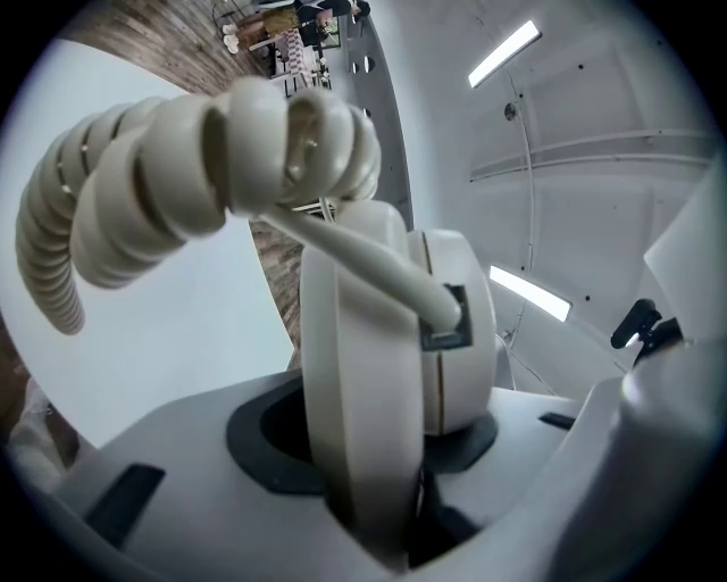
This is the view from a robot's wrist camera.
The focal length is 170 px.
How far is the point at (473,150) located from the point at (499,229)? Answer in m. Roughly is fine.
1.6 meters
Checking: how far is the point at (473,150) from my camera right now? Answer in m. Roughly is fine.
2.3 meters
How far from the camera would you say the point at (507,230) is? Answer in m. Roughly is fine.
2.1 meters
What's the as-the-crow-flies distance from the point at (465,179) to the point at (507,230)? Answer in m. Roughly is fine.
1.2 meters
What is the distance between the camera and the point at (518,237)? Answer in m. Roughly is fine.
1.9 meters
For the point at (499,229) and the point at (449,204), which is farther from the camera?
The point at (449,204)
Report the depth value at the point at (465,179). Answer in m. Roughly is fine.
2.5 meters
